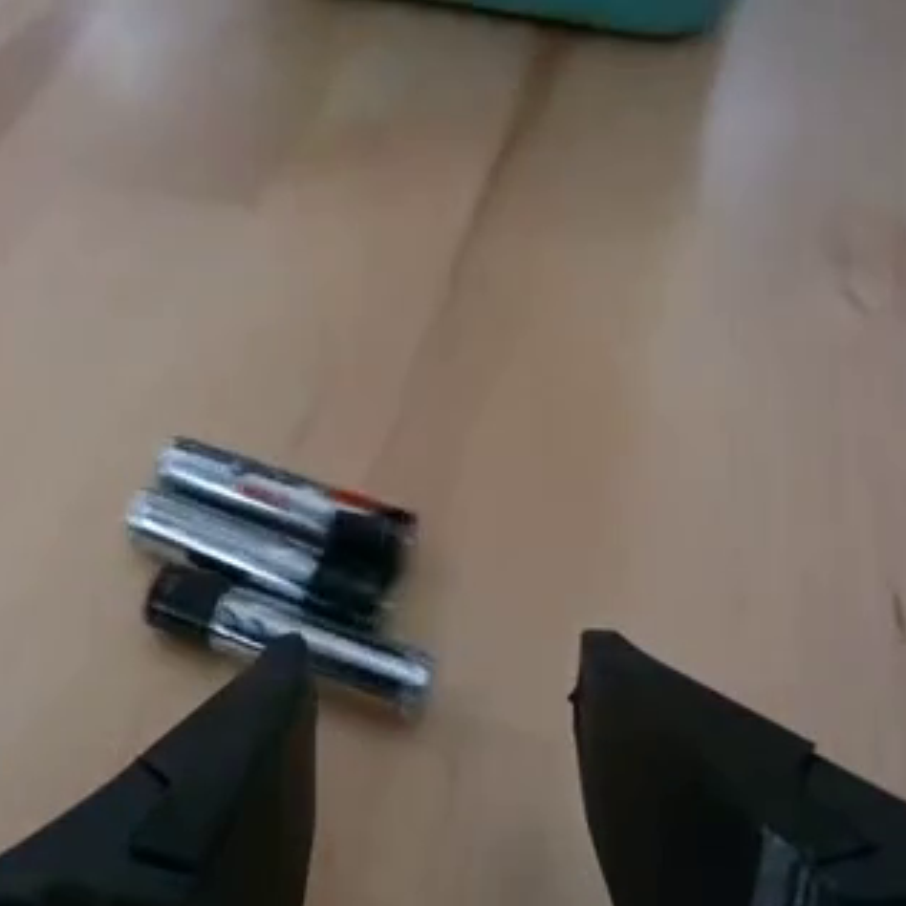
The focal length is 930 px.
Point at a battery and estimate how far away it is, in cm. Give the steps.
Position in the image: (225, 614)
Edges: (149, 590), (431, 685)
Size in pixels = √((431 − 149)² + (685 − 590)²) = 298 px
Actual size ≈ 4.4 cm
Distance = focal length × actual size ÷ size in pixels = 930 × 4.4 ÷ 298 = 13.7 cm
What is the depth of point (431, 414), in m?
0.169
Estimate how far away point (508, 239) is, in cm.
19.8
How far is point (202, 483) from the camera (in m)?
0.147
